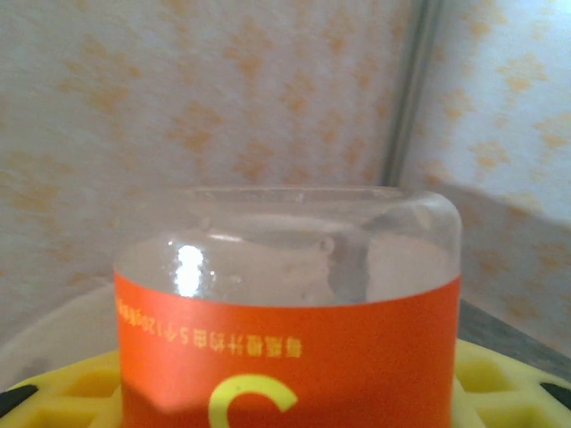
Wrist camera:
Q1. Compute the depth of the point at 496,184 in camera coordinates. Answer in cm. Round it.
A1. roughly 56 centimeters

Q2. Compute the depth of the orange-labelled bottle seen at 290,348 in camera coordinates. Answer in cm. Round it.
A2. roughly 5 centimeters

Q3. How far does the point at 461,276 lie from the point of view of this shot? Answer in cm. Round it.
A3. roughly 68 centimeters

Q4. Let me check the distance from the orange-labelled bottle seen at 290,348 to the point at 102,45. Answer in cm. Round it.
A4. roughly 27 centimeters

